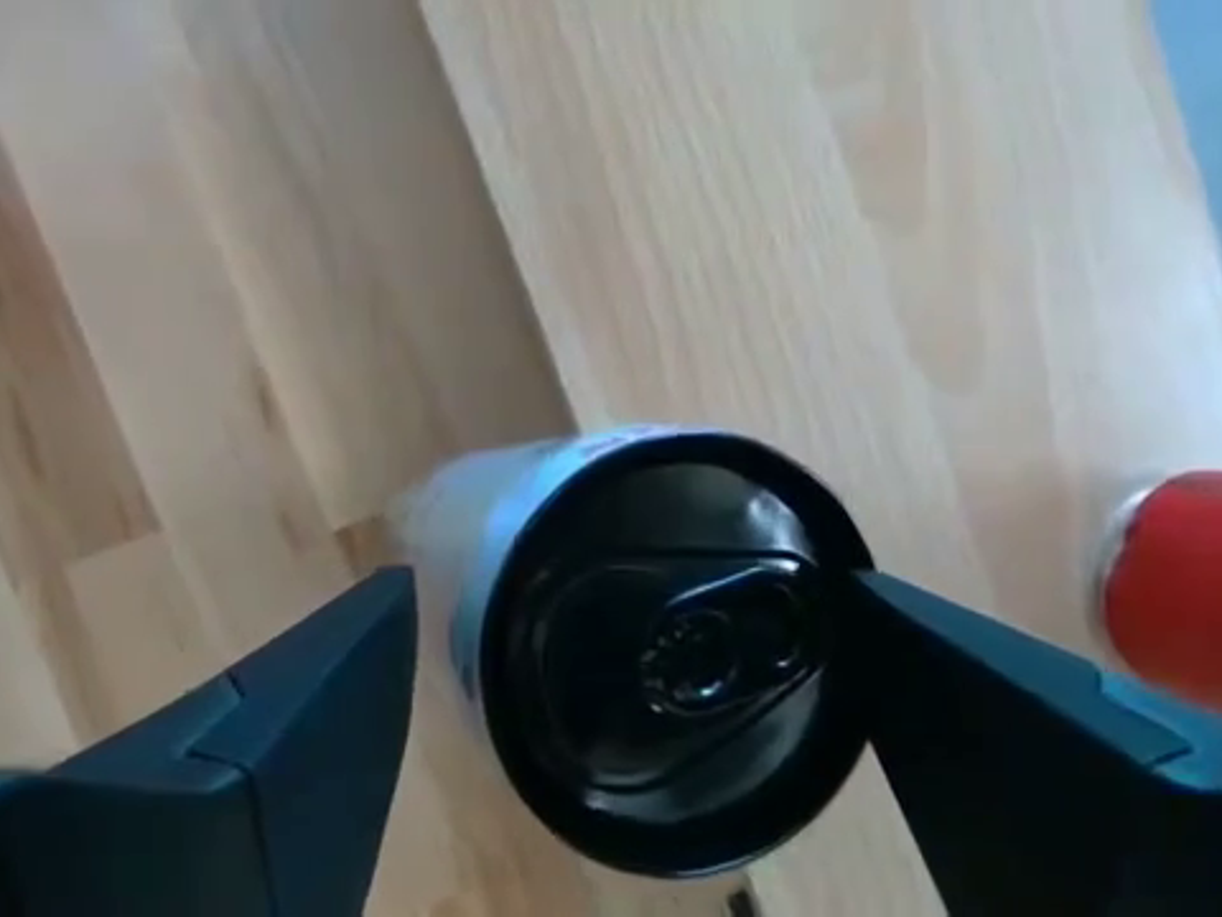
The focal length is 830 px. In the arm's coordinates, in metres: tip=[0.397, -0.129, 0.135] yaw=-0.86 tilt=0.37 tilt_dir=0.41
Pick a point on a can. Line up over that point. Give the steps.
Can: at (637, 556)
Where the gripper would land: (649, 601)
Gap right in the picture ≈ -0.004 m
Gap up in the picture ≈ 0.007 m
Picture right, in the arm's axes = (cos(yaw), sin(yaw)) = (cos(-0.86), sin(-0.86)) = (0.652, -0.758)
Picture up, in the arm's axes = (-sin(yaw), cos(yaw)) = (0.758, 0.652)
Move = gap right * picture right + gap up * picture up = -0.004 * (0.652, -0.758) + 0.007 * (0.758, 0.652) = (0.003, 0.008) m
New position = tip + move = (0.397, -0.129) + (0.003, 0.008) = (0.400, -0.121) m
Length of the move = sqrt(0.003^2 + 0.008^2) = 0.009 m
Lined up to begin with (within 0.02 m)? 0.009 < 0.02, so yes
